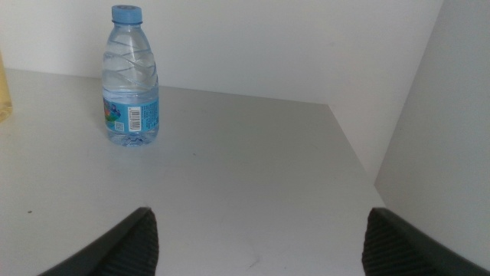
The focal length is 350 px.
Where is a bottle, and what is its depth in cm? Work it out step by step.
Position in the image: (130, 77)
Edges: (102, 76), (157, 75)
Size in the image = √((157 − 102)² + (76 − 75)²) = 55 px
Real size ≈ 6.4 cm
Distance = focal length × real size / size in the image = 350 × 6.4 / 55 = 40.7 cm
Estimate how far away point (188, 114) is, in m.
0.560
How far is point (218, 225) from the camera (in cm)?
33.8
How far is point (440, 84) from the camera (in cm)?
57.5
